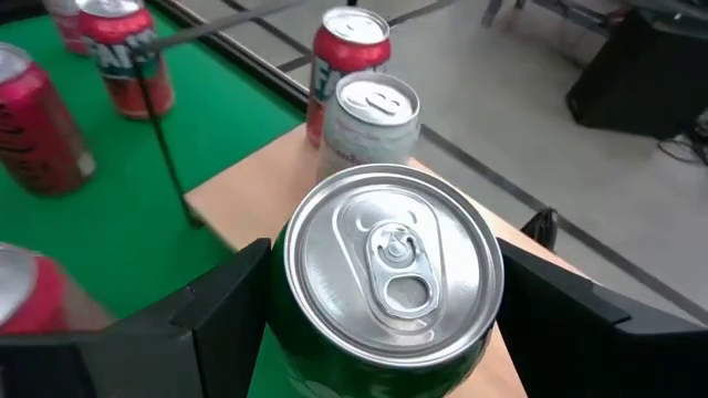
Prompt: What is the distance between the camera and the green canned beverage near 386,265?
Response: Approx. 8.4 centimeters

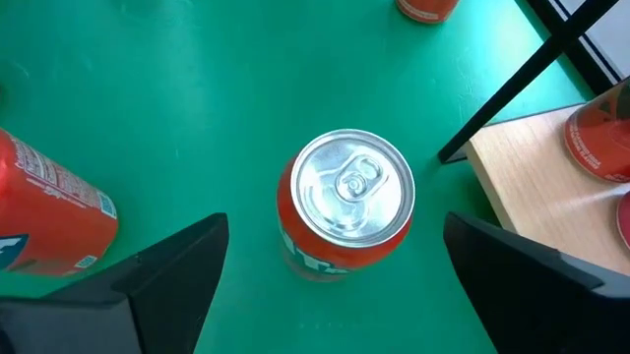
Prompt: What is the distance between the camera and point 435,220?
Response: Approx. 26.2 centimeters

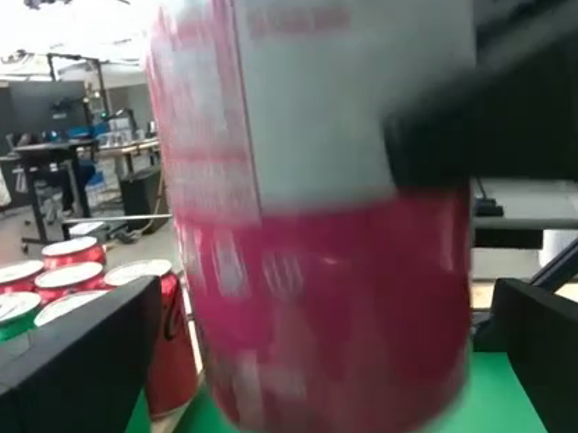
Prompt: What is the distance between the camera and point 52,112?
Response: Approx. 380.1 centimeters

